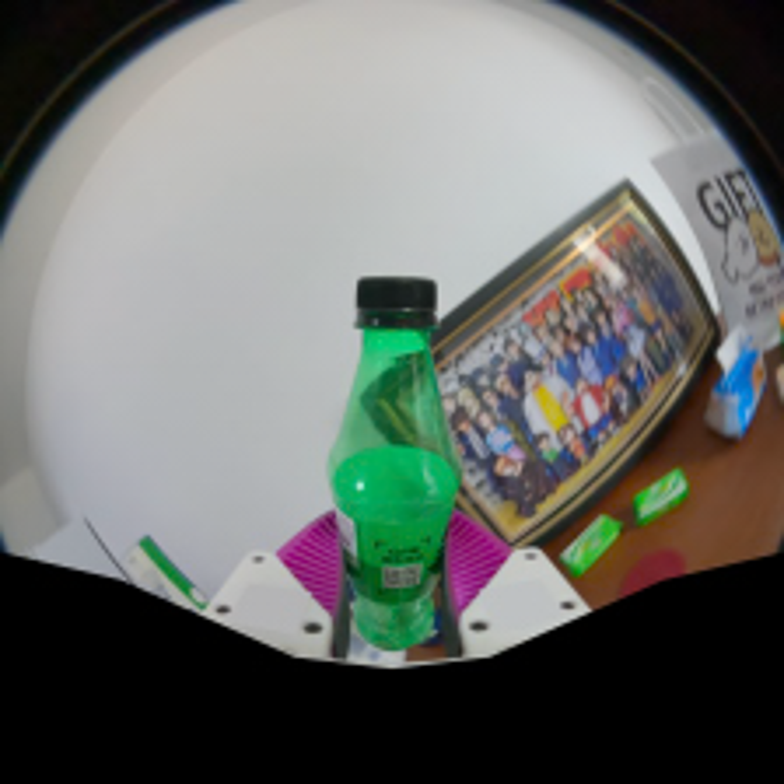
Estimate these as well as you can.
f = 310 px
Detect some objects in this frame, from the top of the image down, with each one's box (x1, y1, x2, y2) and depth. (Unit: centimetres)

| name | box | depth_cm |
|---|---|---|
| framed group photo | [434, 182, 718, 546] | 37.3 |
| green small packet | [560, 514, 623, 578] | 29.2 |

